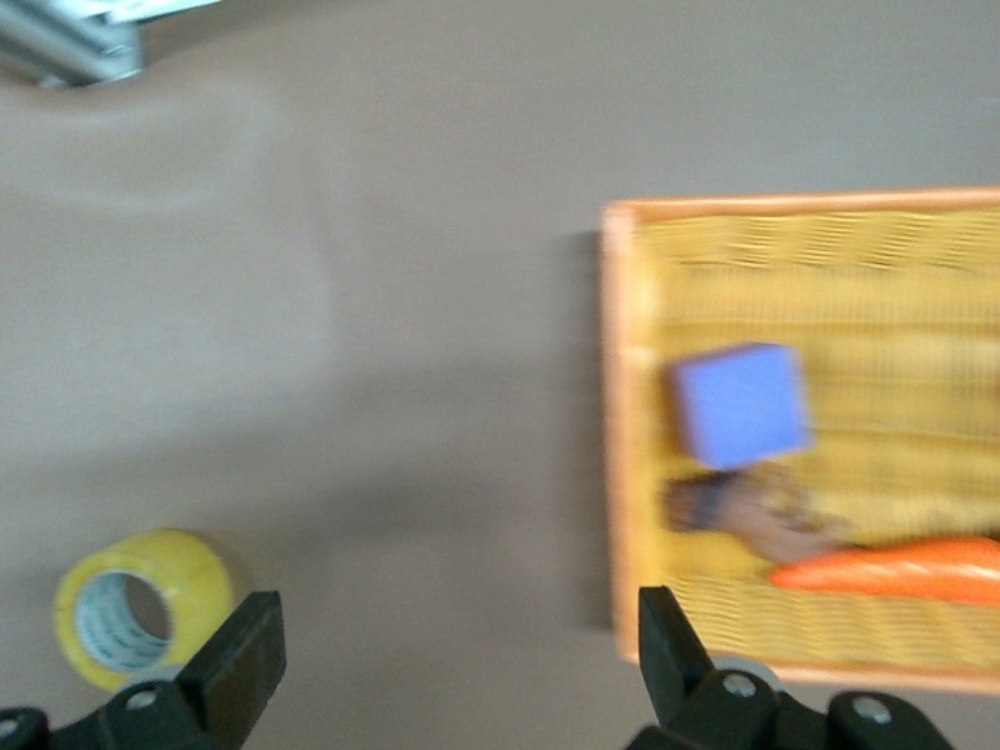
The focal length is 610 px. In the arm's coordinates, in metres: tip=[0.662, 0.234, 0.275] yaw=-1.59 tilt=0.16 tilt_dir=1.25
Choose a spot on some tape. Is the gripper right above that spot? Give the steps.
Tape: at (105, 641)
Going straight down, the gripper lands at: (541, 438)
Error right in the image ≈ -0.311 m
Error up in the image ≈ -0.146 m
Image right, in the arm's axes = (cos(yaw), sin(yaw)) = (cos(-1.59), sin(-1.59)) = (-0.019, -1.000)
Image up, in the arm's axes = (-sin(yaw), cos(yaw)) = (1.000, -0.019)
Move = error right * image right + error up * image up = -0.311 * (-0.019, -1.000) + (-0.146) * (1.000, -0.019) = (-0.140, 0.314) m
Goal = tip + move = (0.662, 0.234) + (-0.140, 0.314) = (0.522, 0.548) m
Length of the move = sqrt((-0.140)^2 + 0.314^2) = 0.344 m
Lined up (within 0.02 m)? 0.344 >= 0.02, so no
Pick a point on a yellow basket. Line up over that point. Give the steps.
Yellow basket: at (877, 282)
Going straight down, the gripper lands at: (541, 438)
Error right in the image ≈ 0.216 m
Error up in the image ≈ 0.102 m
Image right, in the arm's axes = (cos(yaw), sin(yaw)) = (cos(-1.59), sin(-1.59)) = (-0.019, -1.000)
Image up, in the arm's axes = (-sin(yaw), cos(yaw)) = (1.000, -0.019)
Move = error right * image right + error up * image up = 0.216 * (-0.019, -1.000) + 0.102 * (1.000, -0.019) = (0.098, -0.218) m
Goal = tip + move = (0.662, 0.234) + (0.098, -0.218) = (0.760, 0.016) m
Length of the move = sqrt(0.098^2 + (-0.218)^2) = 0.239 m
Lined up before the move (within 0.02 m)? 0.239 >= 0.02, so no
